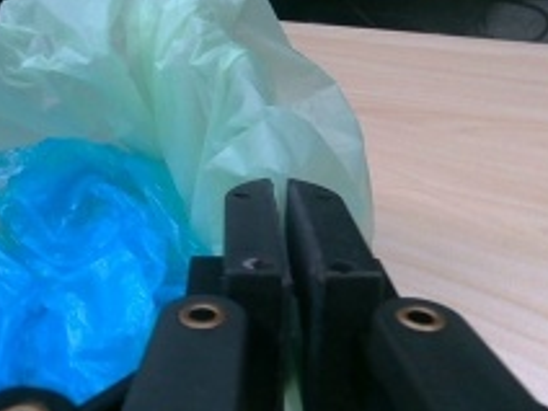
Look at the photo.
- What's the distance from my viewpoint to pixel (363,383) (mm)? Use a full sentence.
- The camera sees pixel (363,383) at a depth of 78 mm.
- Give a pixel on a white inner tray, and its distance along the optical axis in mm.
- I can't find the white inner tray in this picture.
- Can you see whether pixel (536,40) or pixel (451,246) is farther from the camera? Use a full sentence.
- Out of pixel (536,40) and pixel (451,246), the one further from the camera is pixel (536,40).
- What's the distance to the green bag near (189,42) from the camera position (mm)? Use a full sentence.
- Looking through the camera, the green bag near (189,42) is about 164 mm away.
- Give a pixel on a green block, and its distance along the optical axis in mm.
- I can't see the green block here.
